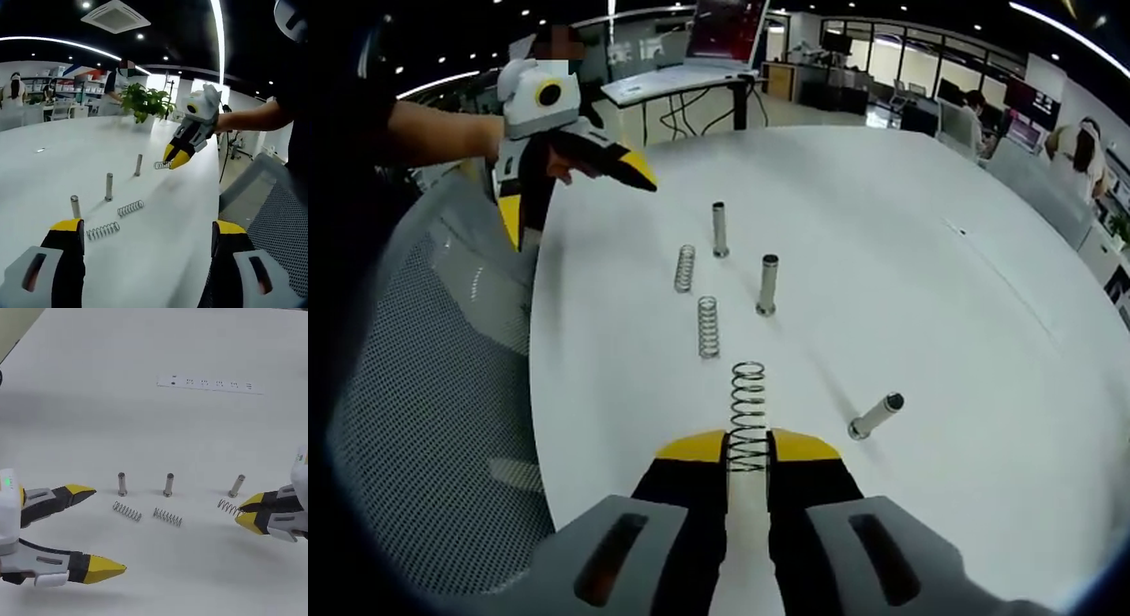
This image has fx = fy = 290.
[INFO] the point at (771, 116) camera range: 3.43 m
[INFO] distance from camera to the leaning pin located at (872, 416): 0.14 m
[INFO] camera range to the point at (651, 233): 0.32 m
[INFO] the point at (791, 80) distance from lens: 3.71 m
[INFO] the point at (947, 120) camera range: 1.37 m
